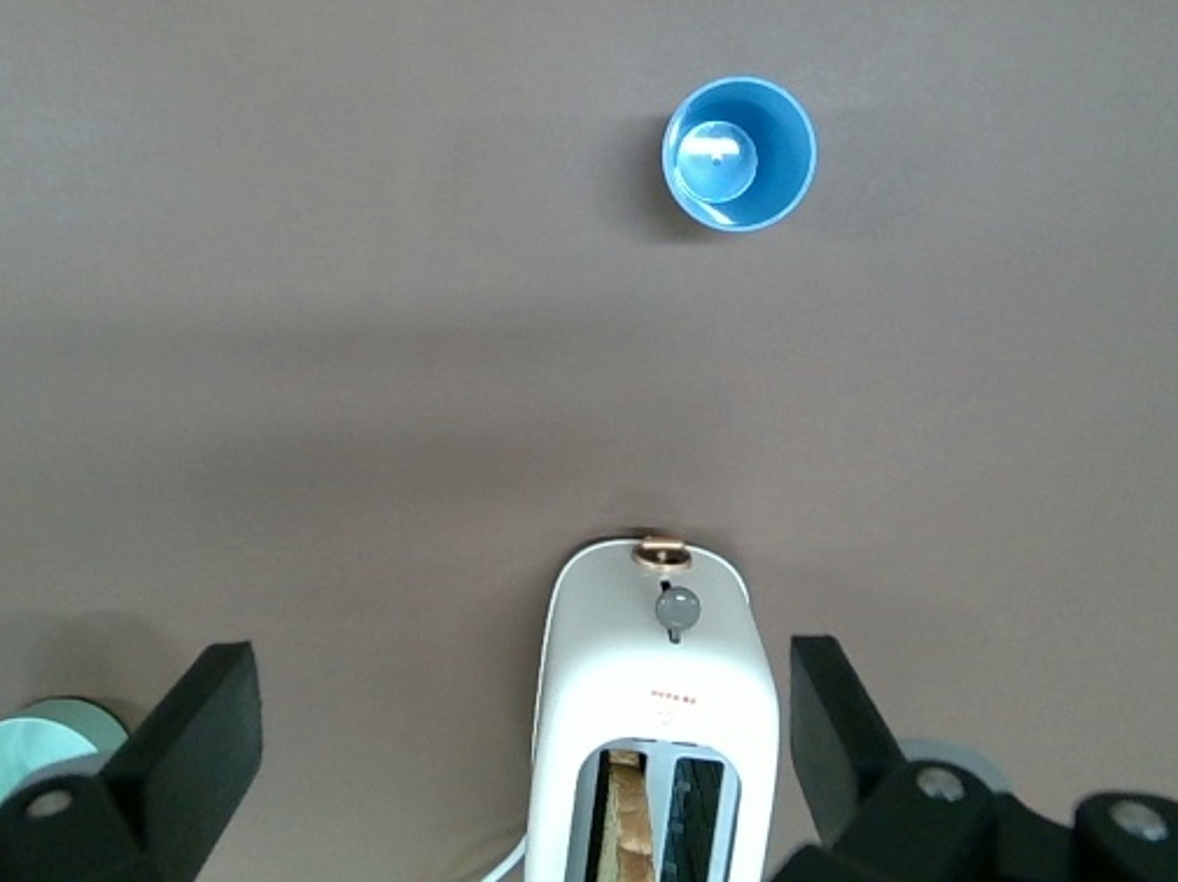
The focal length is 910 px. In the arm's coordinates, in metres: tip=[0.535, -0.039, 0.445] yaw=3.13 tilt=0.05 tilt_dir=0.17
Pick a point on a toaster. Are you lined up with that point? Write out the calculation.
Toaster: at (658, 712)
Where the gripper would land: (596, 330)
Error right in the image: about 0.036 m
Error up in the image: about -0.181 m
Image right, in the arm's axes = (cos(yaw), sin(yaw)) = (cos(3.13), sin(3.13)) = (-1.000, 0.012)
Image up, in the arm's axes = (-sin(yaw), cos(yaw)) = (-0.012, -1.000)
Move = error right * image right + error up * image up = 0.036 * (-1.000, 0.012) + (-0.181) * (-0.012, -1.000) = (-0.034, 0.181) m
New position = tip + move = (0.535, -0.039) + (-0.034, 0.181) = (0.501, 0.142) m
Length of the move = sqrt((-0.034)^2 + 0.181^2) = 0.184 m
Lined up (within 0.02 m)? 0.184 >= 0.02, so no
